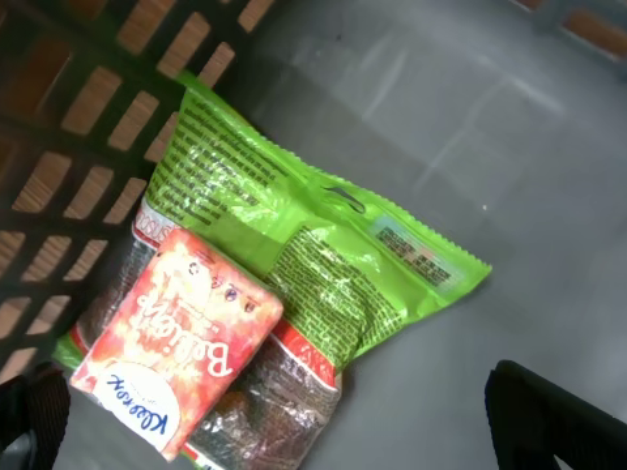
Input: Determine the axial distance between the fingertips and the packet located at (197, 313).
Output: 2.2 inches
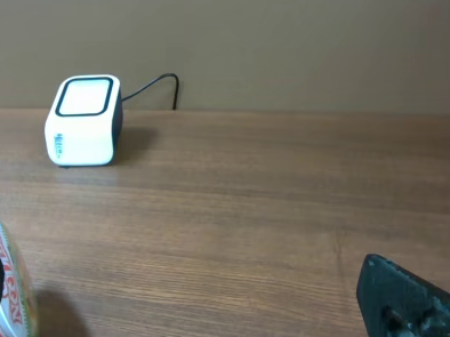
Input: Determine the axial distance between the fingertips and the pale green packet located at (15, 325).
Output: 3.4 inches
